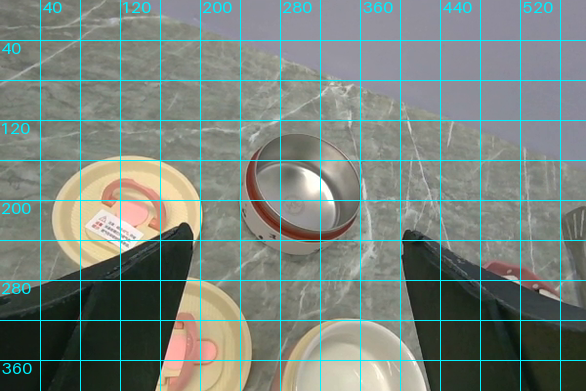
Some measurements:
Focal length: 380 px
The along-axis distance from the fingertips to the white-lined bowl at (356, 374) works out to 0.5 cm.
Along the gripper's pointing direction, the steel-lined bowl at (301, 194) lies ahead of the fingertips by 17.7 cm.
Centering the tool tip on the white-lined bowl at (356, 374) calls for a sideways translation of 4.5 cm right.
